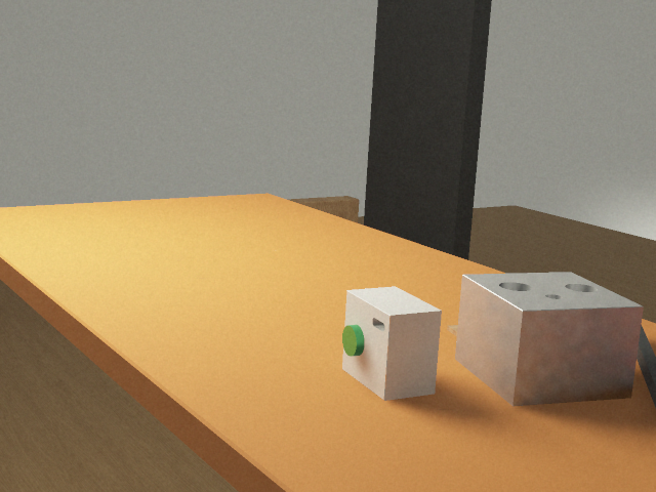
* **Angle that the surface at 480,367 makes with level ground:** 90°
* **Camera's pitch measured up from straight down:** 77°
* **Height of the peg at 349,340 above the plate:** 0.7 cm
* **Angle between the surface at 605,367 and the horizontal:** 90°
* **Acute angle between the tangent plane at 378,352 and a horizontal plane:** 90°
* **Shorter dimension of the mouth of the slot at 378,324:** 0.7 cm
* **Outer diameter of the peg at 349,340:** 2.4 cm
